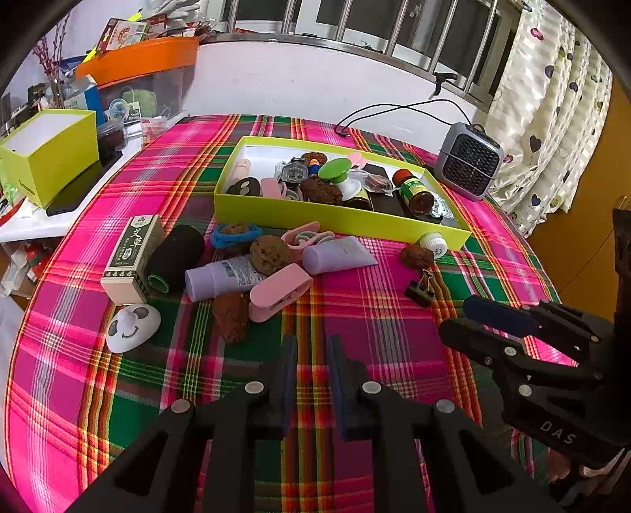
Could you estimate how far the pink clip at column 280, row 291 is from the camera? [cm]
15.4 cm
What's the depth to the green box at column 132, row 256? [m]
0.137 m
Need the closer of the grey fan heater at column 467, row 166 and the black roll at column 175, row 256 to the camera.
The black roll
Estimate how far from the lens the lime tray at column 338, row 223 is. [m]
0.221 m
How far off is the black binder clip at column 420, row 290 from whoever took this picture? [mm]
200 mm
